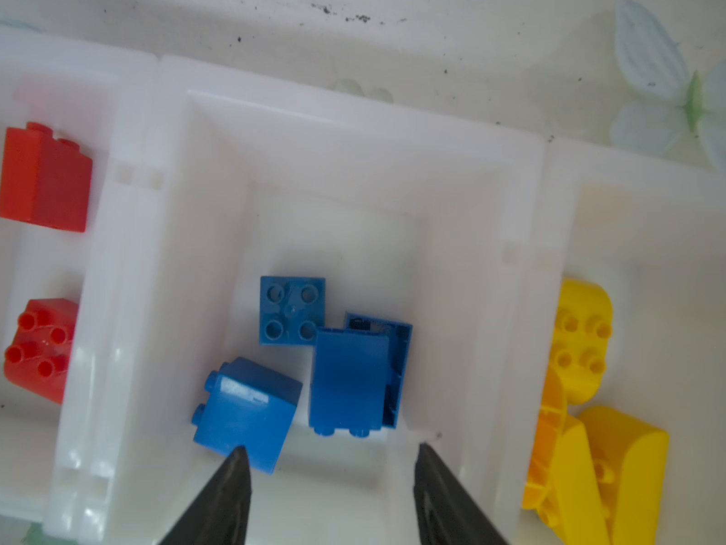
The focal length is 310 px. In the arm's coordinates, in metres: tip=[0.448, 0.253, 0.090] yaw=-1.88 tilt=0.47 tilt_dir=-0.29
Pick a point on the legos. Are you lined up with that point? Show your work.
Legos: pixel (348, 376)
Spot straight below the gripper: (335, 400)
Error right in the image ≈ 0.005 m
Error up in the image ≈ 0.010 m
Image right, in the arm's axes = (cos(yaw), sin(yaw)) = (cos(-1.88), sin(-1.88)) = (-0.304, -0.953)
Image up, in the arm's axes = (-sin(yaw), cos(yaw)) = (0.953, -0.304)
Move = error right × image right + error up × image up = 0.005 × (-0.304, -0.953) + 0.010 × (0.953, -0.304) = (0.008, -0.008) m
New position = tip + move = (0.448, 0.253) + (0.008, -0.008) = (0.456, 0.245) m
Length of the move = √(0.008² + (-0.008)²) = 0.011 m
Lined up (within 0.02 m)? 0.011 < 0.02, so yes
